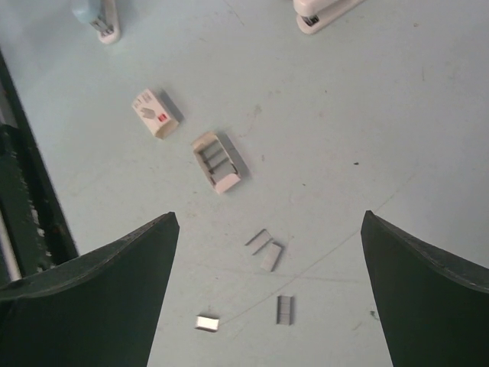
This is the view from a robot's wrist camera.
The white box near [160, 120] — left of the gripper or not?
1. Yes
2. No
1.
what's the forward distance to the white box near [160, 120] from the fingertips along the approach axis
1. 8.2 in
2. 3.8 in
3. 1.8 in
1.
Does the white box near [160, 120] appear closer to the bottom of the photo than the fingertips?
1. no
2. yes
1.
